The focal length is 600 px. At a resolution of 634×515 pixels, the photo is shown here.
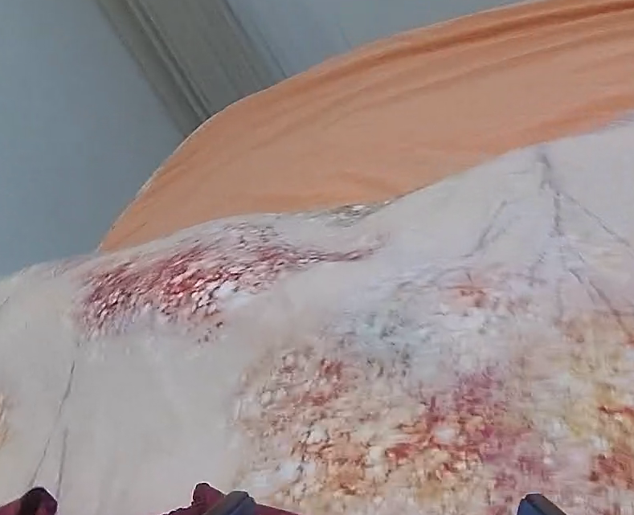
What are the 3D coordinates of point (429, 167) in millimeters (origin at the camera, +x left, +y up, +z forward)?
(-128, 107, 686)

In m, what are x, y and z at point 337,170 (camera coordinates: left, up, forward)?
(-0.026, 0.116, 0.796)

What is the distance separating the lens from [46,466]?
15.03 inches

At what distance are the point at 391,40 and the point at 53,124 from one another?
1410mm

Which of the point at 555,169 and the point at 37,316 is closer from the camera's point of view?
the point at 555,169

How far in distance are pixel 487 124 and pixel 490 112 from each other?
34 mm

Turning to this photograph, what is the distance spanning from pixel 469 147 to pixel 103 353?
0.471 metres

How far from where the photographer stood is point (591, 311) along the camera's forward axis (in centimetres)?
26.9

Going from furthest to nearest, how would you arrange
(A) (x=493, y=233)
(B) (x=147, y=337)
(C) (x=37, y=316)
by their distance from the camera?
(C) (x=37, y=316) → (B) (x=147, y=337) → (A) (x=493, y=233)

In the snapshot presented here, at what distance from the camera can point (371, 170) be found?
0.749 meters

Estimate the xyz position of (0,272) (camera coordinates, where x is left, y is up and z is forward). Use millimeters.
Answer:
(1004, -10, 1714)

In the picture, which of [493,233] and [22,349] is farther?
[22,349]

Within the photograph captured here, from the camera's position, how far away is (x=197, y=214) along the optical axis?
0.916 m

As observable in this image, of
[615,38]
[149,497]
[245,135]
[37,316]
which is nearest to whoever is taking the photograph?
[149,497]

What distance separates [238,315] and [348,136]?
22.13 inches

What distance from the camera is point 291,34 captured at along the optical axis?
233.4 centimetres

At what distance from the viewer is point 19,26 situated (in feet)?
6.361

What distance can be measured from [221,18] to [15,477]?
7.285 feet

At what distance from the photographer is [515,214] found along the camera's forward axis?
35.4 centimetres

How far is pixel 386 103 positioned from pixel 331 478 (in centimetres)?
74.6

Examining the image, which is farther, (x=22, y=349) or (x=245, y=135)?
(x=245, y=135)

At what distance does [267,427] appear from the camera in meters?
0.307

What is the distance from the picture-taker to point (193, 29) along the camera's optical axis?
2338 millimetres
